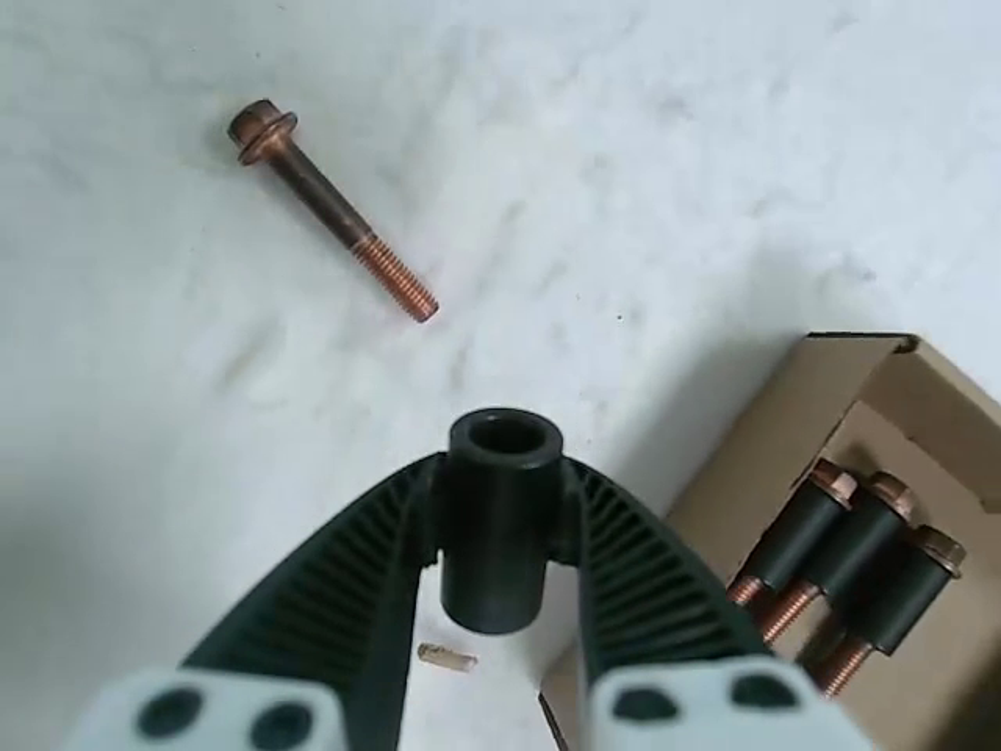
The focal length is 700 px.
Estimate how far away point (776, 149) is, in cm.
23.3
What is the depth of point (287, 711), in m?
0.07
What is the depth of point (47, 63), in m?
0.19
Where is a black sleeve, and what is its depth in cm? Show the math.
Location: (501, 540)
Opposite edges: (506, 409), (506, 632)
Size in pixels = 632 − 409 = 223 px
Physical size ≈ 4.2 cm
Distance = focal length × physical size / size in pixels = 700 × 4.2 / 223 = 13.2 cm
